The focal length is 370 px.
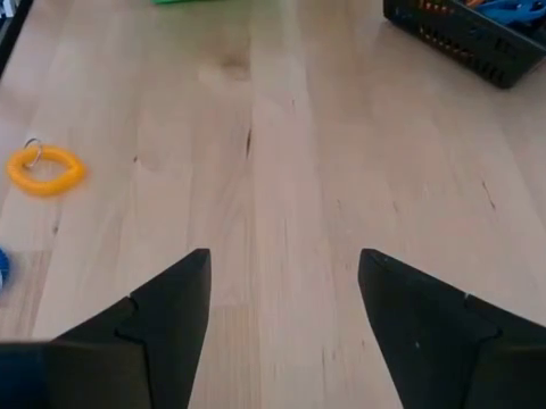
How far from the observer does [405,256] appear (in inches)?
9.45

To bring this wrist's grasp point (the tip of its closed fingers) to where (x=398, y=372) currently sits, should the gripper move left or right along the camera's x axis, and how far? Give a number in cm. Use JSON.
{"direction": "right", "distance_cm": 2.4}

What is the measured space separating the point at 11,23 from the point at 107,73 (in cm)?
14.0

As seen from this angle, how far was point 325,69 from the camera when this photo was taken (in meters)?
0.32

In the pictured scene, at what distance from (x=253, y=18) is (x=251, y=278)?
0.841 ft

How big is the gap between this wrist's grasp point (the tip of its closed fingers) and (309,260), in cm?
13.3

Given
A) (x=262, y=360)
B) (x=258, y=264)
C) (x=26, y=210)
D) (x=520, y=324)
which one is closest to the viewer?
(x=520, y=324)

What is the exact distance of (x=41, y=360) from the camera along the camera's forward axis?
0.03 meters

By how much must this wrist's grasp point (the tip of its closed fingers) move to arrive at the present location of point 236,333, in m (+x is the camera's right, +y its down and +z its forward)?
(-0.027, 0.059, 0.110)

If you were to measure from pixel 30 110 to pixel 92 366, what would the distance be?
1.123 ft

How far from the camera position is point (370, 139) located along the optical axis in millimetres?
284

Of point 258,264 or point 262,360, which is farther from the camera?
point 258,264

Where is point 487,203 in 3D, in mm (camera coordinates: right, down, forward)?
(145, 0, 256)

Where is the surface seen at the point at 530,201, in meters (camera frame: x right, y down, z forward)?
(0.174, -0.002, 0.256)

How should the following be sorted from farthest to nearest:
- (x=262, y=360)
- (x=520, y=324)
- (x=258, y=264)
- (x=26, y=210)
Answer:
(x=26, y=210), (x=258, y=264), (x=262, y=360), (x=520, y=324)

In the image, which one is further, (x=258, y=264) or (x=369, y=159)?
(x=369, y=159)

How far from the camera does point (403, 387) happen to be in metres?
0.09

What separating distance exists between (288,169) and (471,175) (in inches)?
5.09

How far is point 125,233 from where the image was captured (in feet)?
0.82

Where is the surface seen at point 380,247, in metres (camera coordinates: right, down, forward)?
(0.069, 0.028, 0.243)

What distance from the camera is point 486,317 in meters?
0.07

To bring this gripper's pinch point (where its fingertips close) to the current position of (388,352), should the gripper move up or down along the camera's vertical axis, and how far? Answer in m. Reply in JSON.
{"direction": "down", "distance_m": 0.018}

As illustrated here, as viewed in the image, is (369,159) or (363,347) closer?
(363,347)

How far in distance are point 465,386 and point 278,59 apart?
309mm

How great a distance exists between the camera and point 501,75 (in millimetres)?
293

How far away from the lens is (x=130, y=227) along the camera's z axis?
0.25 m
